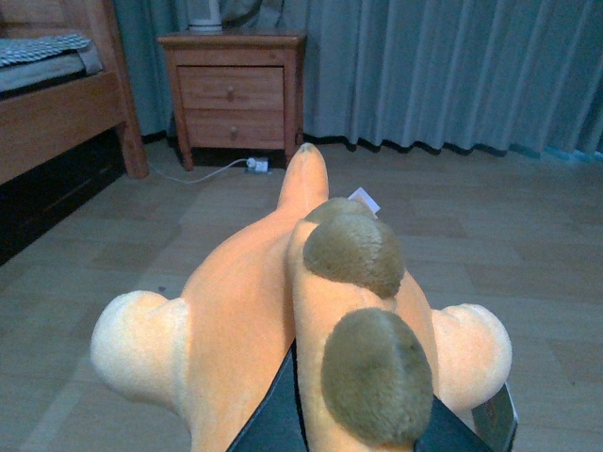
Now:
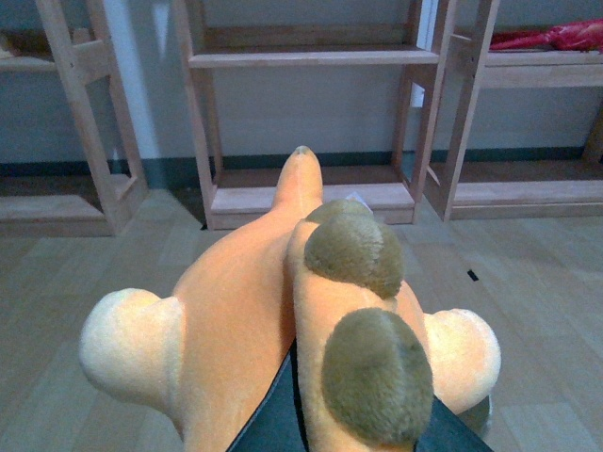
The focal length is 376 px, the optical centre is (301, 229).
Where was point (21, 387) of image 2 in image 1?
[22, 387]
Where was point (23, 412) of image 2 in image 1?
[24, 413]
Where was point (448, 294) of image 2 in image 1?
[448, 294]
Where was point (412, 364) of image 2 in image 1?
on the gripper
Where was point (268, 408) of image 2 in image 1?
on the gripper
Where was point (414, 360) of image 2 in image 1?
on the gripper
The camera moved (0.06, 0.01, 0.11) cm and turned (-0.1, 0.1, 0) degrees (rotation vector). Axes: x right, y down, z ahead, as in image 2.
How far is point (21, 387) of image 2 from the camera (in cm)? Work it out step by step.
In image 1: (22, 387)
Lens distortion: small
Corrected for the turn = (22, 387) rotated by (0.1, -0.1, 0) degrees = (21, 386)
Shift in y = 386 - 387 = -1 px, too small to triangulate
Depth ≈ 68.1 cm
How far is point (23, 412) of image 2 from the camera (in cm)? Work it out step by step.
In image 1: (24, 413)
Lens distortion: small
Corrected for the turn = (24, 413) rotated by (0.1, -0.1, 0) degrees = (23, 412)
Shift in x = 23 - 23 = 0 px, too small to triangulate
Depth ≈ 64.6 cm
